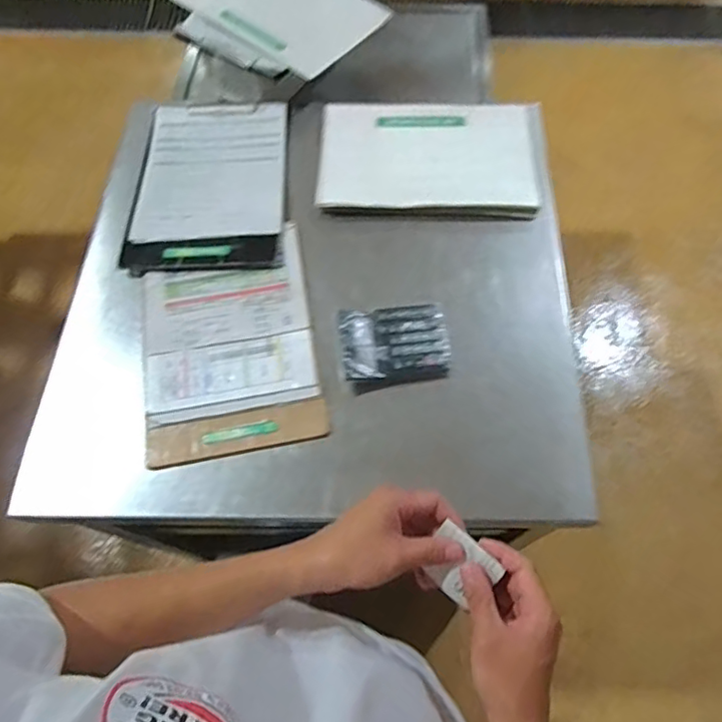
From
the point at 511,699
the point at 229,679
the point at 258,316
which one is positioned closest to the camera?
the point at 229,679

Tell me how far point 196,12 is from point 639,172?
1737 mm

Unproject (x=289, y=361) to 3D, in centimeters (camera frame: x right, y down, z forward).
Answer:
(-9.3, -0.1, 74.7)

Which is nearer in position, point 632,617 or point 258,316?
point 258,316

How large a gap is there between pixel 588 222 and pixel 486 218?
4.351 ft

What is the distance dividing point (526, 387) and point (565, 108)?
1.897 m

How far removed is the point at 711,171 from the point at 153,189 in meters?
2.102

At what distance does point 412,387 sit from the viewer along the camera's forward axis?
2.361 ft

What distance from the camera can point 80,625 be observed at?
0.436 metres

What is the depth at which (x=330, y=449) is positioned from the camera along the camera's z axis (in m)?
0.706

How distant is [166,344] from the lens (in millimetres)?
765

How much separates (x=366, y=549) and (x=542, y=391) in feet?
1.152

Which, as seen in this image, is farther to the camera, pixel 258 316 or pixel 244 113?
pixel 244 113

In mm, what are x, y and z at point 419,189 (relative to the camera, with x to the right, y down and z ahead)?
(92, -268, 861)

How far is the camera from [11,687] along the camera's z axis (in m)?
0.261

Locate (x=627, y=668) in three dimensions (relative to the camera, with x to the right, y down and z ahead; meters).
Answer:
(0.647, 0.744, 1.332)

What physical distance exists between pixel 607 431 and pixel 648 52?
1.715 metres

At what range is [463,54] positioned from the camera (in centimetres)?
116.1

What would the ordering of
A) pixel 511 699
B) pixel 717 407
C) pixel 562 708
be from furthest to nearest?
pixel 717 407, pixel 562 708, pixel 511 699

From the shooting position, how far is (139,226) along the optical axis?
2.759ft

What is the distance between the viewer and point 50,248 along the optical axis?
1975mm

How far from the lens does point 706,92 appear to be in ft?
7.098

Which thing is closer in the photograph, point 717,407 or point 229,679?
point 229,679
